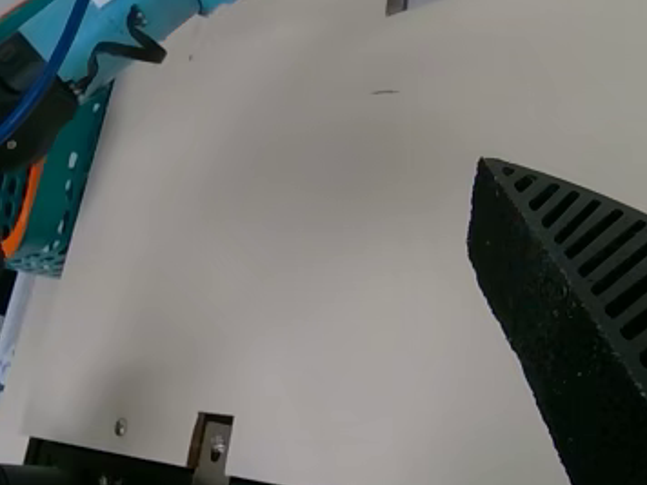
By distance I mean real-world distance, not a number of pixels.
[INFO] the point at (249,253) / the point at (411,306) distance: 159 millimetres.
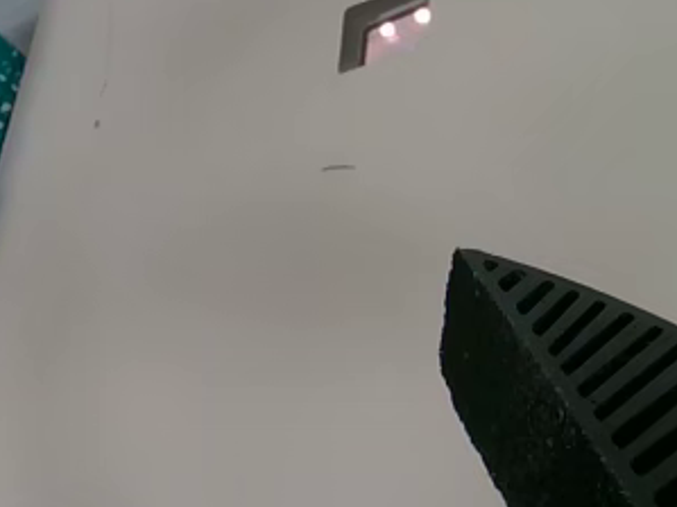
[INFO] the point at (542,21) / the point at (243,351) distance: 249 millimetres.
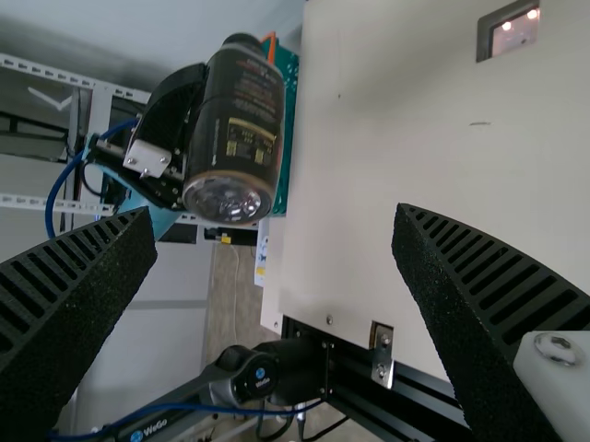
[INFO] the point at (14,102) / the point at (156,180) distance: 1250 millimetres.
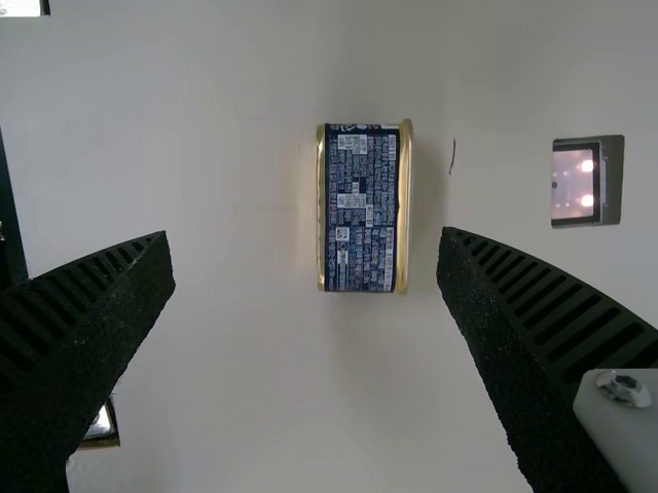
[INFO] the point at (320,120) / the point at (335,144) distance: 58 millimetres.
